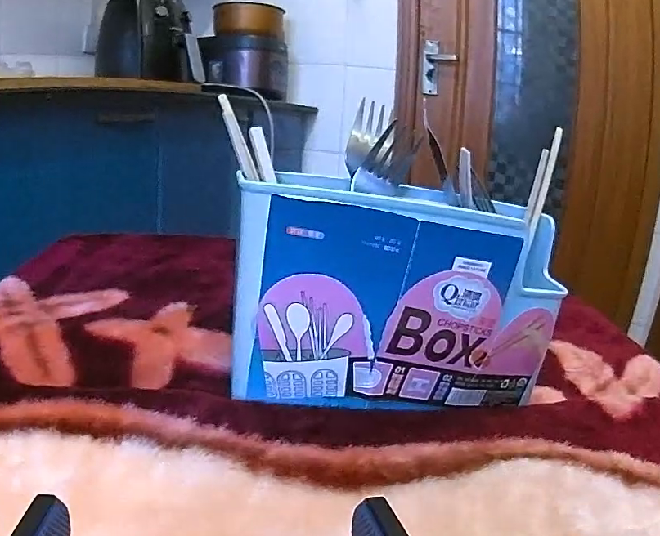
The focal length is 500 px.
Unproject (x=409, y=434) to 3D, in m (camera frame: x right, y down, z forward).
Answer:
(0.041, 0.079, 0.238)

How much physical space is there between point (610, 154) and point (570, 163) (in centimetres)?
13.9

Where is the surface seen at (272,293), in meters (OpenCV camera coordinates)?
(-0.026, 0.012, 0.232)

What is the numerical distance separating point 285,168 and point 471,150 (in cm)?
58.2

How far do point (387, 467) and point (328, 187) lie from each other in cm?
15.6

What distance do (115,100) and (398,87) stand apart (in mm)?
964

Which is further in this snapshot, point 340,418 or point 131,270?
point 131,270

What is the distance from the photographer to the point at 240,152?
0.880ft

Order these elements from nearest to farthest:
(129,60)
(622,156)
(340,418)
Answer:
(340,418), (129,60), (622,156)

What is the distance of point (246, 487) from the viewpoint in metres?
0.185

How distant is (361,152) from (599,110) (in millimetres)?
1399

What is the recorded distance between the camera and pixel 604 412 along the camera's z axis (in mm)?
286

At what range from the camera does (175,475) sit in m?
0.183

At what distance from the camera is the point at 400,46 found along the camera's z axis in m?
1.488

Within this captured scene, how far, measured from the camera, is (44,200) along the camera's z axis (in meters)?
0.696

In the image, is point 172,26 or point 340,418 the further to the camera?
point 172,26

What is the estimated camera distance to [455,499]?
0.638 ft

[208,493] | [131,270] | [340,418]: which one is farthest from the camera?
[131,270]

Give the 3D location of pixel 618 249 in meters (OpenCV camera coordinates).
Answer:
(0.906, -0.102, 1.396)

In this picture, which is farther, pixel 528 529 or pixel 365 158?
pixel 365 158

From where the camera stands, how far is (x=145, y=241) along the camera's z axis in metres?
0.517

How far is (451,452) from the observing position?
226mm

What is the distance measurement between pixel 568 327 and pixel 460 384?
0.743ft
